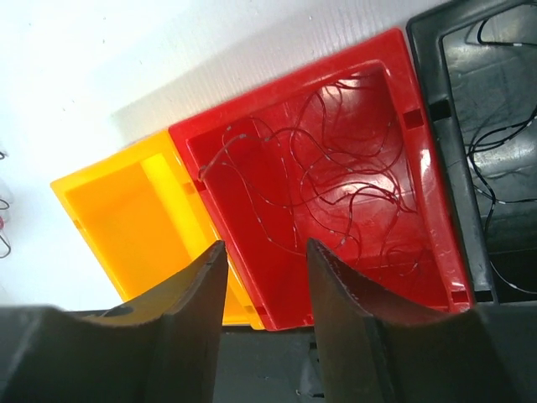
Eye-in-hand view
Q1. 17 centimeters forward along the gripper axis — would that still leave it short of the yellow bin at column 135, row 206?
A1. No

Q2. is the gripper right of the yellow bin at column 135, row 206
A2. Yes

